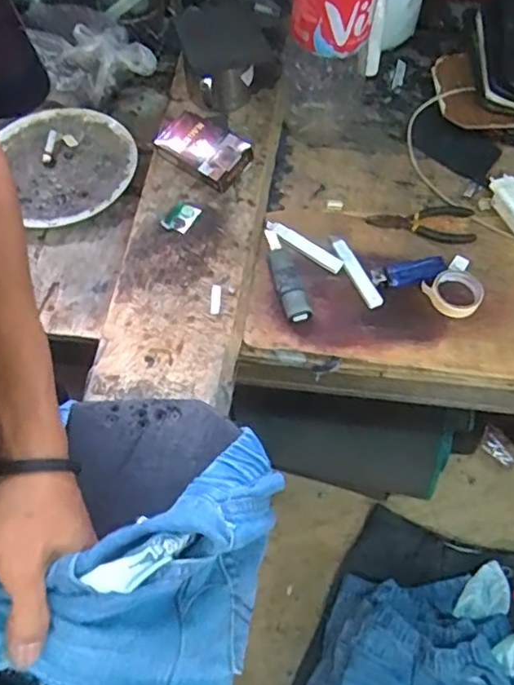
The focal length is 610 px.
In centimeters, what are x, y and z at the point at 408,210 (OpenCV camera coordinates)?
(16.5, -14.4, 65.6)

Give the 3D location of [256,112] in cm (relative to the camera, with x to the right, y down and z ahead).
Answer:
(-0.1, -26.7, 69.4)

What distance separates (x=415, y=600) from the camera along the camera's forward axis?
116.9 centimetres

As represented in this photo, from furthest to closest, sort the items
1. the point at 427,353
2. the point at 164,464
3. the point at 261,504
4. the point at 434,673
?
1. the point at 434,673
2. the point at 427,353
3. the point at 164,464
4. the point at 261,504

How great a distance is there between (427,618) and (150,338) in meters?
0.848

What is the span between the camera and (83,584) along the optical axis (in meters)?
0.373

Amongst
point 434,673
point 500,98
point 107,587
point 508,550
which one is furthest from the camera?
point 508,550

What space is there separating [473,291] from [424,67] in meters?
0.326

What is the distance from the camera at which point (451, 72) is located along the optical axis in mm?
690

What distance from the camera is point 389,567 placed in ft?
4.004

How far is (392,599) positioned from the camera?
45.85 inches

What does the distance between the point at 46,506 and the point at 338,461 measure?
88.5 cm

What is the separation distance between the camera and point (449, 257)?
0.623m

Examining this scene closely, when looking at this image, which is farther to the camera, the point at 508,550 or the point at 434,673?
the point at 508,550

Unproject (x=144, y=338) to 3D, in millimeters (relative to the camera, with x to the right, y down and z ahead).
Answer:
(-104, -4, 570)

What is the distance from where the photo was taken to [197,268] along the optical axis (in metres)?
0.604

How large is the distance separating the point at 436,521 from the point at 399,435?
0.205 meters

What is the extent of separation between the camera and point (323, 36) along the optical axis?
0.573 m

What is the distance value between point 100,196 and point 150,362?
8.18 inches

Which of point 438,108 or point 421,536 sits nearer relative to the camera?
point 438,108

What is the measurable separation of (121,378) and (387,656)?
2.573 feet

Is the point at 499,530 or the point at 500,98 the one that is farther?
the point at 499,530

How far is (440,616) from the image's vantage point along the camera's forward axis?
114.7cm
